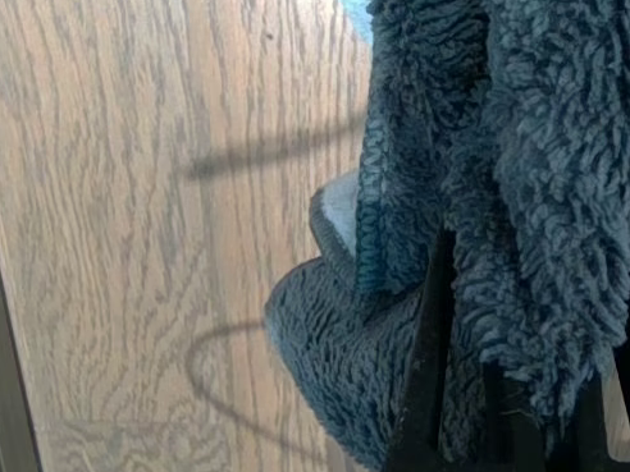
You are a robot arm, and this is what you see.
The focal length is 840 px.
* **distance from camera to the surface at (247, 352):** 48.8 centimeters
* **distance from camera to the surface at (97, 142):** 45.2 centimeters
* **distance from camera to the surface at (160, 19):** 42.1 centimeters
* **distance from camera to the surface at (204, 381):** 50.0 centimeters
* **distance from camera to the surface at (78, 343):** 50.3 centimeters
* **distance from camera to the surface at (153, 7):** 42.0 centimeters
